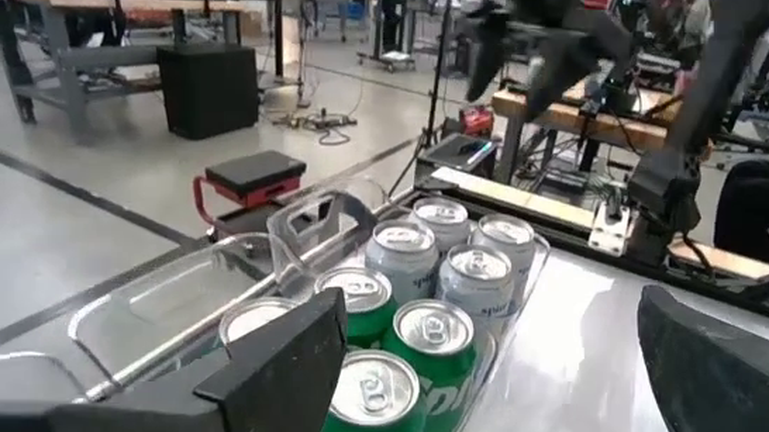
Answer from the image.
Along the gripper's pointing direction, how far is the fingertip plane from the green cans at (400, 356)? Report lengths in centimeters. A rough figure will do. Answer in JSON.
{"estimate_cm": 15}
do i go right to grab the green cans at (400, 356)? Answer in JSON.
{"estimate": false}
